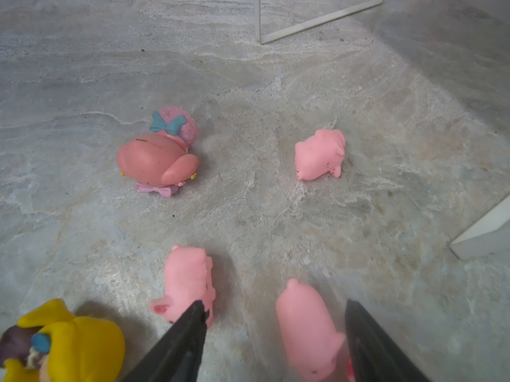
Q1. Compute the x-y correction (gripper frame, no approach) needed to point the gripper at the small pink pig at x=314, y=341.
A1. Right 1.9 centimetres, down 3.0 centimetres.

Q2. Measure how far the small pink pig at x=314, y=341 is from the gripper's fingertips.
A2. Around 3.6 centimetres.

